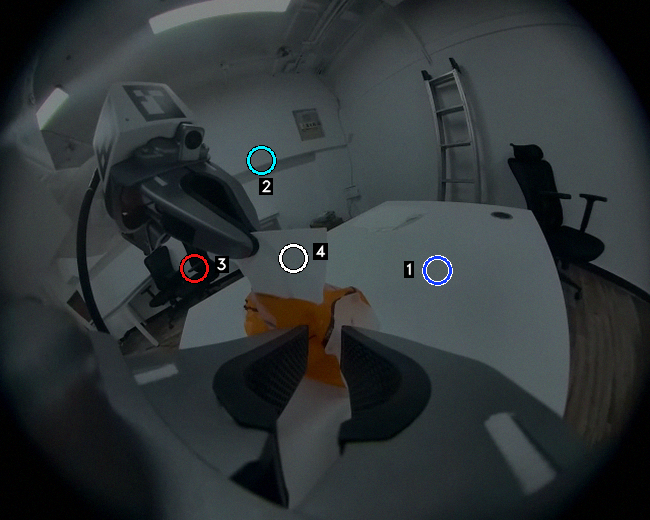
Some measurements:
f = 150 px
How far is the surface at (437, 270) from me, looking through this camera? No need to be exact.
about 21 cm

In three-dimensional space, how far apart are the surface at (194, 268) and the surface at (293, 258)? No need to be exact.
about 231 cm

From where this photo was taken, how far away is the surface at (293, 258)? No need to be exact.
about 12 cm

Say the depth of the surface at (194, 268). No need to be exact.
about 166 cm

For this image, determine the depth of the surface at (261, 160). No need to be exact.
about 186 cm

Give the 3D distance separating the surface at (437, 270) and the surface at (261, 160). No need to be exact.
about 237 cm

